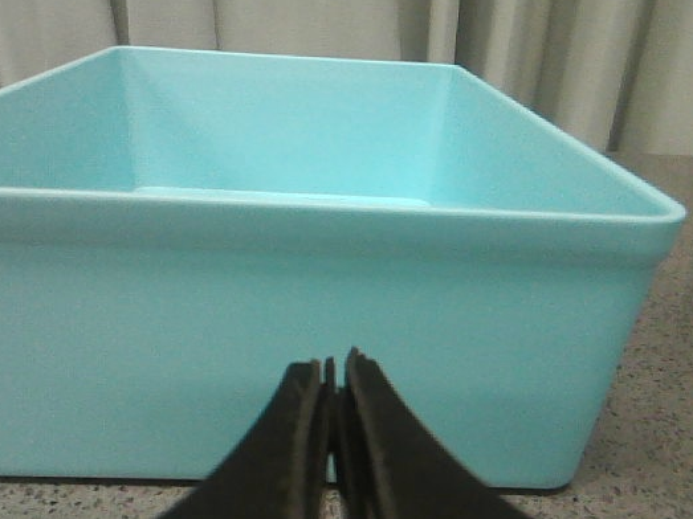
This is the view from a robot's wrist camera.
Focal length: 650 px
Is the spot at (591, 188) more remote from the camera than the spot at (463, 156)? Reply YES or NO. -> NO.
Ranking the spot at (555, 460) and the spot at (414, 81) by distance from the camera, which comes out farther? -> spot at (414, 81)
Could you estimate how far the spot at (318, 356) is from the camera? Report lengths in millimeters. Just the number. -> 187
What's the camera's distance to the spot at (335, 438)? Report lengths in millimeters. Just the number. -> 116
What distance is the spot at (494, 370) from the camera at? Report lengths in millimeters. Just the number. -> 192
